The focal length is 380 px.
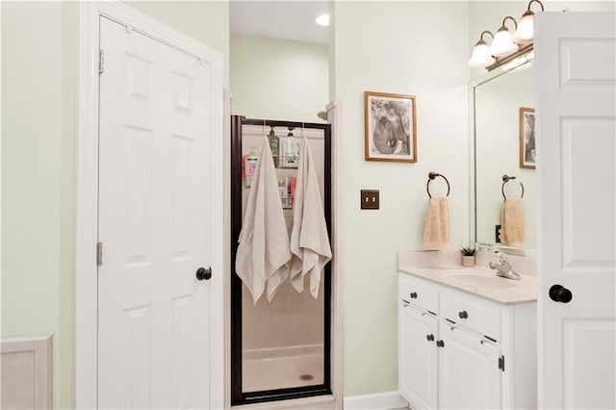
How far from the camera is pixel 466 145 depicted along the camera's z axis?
2.56 m

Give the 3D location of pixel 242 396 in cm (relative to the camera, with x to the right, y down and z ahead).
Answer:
(-38, 110, 218)

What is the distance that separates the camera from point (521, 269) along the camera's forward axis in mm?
2164

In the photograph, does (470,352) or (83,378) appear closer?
(83,378)

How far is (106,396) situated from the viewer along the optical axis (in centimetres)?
158

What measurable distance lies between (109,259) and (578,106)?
6.49ft

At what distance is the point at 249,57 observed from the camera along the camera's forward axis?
3.41 meters

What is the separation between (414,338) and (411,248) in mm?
558

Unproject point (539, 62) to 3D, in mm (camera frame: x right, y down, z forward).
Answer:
(913, -564, 1490)

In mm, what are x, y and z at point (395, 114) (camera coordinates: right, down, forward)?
(558, -582, 2420)

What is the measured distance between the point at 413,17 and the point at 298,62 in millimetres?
1316

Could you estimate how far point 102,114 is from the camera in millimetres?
1539

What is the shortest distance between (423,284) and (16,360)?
6.05ft

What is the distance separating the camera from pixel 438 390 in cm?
198

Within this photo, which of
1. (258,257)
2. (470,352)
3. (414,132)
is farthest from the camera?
(414,132)

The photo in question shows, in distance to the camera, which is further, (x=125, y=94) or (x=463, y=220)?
(x=463, y=220)

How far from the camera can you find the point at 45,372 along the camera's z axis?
1293 mm

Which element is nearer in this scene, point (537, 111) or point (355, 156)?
point (537, 111)

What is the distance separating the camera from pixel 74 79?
1.43 m

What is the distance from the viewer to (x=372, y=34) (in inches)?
94.8

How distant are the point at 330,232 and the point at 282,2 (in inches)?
70.3

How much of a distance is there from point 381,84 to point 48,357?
7.19 feet

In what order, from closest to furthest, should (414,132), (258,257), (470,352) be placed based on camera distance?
(470,352) < (258,257) < (414,132)
